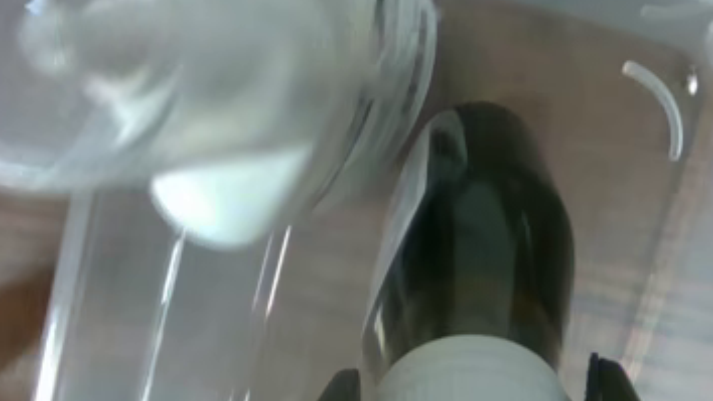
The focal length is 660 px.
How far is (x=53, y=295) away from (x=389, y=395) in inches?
7.45

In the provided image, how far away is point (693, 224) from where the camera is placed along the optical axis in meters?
0.184

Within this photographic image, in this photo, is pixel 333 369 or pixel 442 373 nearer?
pixel 442 373

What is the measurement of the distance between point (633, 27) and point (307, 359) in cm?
14.5

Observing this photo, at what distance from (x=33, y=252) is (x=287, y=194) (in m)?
0.164

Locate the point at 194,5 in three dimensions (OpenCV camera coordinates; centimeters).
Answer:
(-1.8, -2.2, 7.5)

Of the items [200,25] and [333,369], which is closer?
[200,25]

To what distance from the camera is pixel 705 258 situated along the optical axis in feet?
0.606

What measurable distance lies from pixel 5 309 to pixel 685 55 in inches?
9.40

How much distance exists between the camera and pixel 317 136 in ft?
0.339

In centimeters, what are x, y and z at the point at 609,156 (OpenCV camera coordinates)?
(7.5, -1.3, 18.7)

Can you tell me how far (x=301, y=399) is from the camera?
0.222 meters

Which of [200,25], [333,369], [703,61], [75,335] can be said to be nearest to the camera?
[200,25]

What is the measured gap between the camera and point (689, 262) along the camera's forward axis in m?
0.186

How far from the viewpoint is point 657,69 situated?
0.589 ft

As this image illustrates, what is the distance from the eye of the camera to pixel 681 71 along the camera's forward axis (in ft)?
0.584

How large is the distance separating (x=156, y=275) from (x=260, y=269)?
0.037 meters

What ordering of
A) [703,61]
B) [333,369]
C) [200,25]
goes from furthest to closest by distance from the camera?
[333,369], [703,61], [200,25]

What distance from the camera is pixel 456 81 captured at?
194 millimetres

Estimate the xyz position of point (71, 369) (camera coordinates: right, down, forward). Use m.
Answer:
(-0.097, 0.058, 0.241)

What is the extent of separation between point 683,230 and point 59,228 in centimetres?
20.2

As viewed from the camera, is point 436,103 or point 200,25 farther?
point 436,103

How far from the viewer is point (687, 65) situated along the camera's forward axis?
0.582 ft
